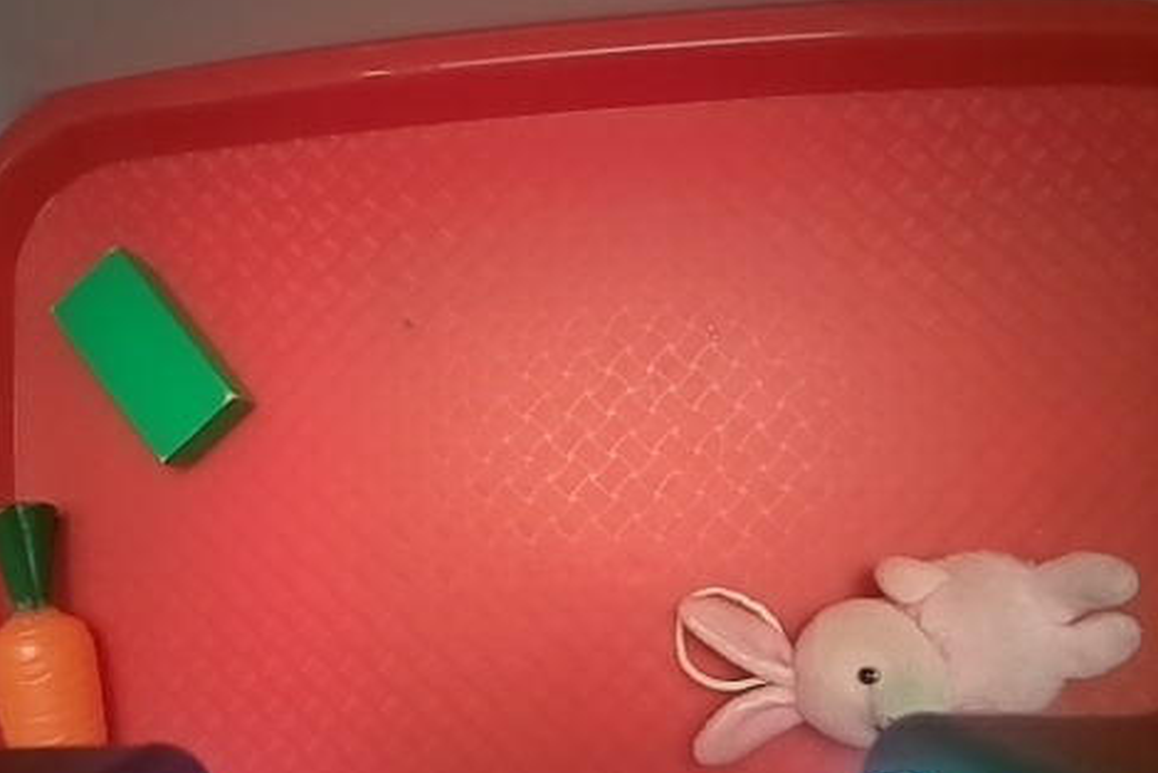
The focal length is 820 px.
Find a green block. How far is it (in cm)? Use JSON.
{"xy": [122, 322], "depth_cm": 26.4}
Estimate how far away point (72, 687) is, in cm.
25.6
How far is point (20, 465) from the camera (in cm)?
27.6
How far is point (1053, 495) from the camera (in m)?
0.243
